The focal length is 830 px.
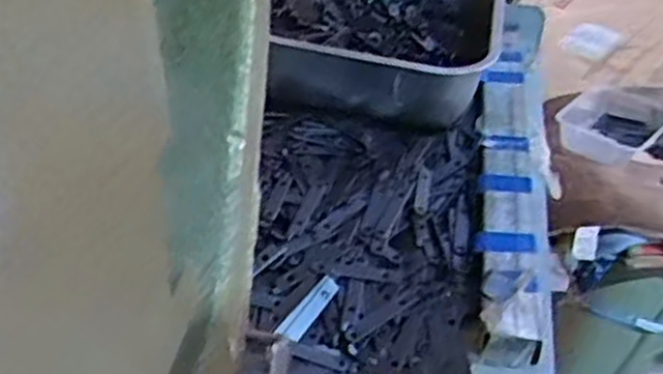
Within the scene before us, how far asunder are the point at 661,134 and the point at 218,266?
3.438ft

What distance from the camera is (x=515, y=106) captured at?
61.4 cm

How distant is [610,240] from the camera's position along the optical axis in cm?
100.2

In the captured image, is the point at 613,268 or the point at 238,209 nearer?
the point at 238,209

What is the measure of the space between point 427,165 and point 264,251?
0.471 ft

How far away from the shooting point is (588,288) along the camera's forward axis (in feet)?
3.436

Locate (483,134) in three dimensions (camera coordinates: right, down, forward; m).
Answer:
(0.102, -0.035, 0.584)

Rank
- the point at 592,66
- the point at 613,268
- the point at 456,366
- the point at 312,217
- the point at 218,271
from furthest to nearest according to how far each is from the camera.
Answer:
the point at 592,66 → the point at 613,268 → the point at 312,217 → the point at 456,366 → the point at 218,271

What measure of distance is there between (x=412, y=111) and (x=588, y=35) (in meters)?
1.515

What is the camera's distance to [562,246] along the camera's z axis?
1.079 metres

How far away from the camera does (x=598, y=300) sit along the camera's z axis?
1.066 metres

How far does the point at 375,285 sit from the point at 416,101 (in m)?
0.149

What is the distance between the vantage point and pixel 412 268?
1.576ft

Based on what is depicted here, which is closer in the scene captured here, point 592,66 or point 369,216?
point 369,216

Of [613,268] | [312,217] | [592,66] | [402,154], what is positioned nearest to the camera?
[312,217]

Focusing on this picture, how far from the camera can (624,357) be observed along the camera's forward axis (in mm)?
1081

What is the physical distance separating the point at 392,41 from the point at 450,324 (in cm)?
23.3

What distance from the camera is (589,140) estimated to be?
1.099 m

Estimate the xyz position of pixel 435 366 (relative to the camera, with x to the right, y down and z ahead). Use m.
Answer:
(0.054, 0.093, 0.435)

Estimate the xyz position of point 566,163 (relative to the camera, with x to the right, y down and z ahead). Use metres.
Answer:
(0.286, -0.028, 1.072)

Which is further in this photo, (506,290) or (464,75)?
(464,75)

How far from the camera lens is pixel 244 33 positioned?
0.169 meters

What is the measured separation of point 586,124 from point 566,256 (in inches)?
7.46
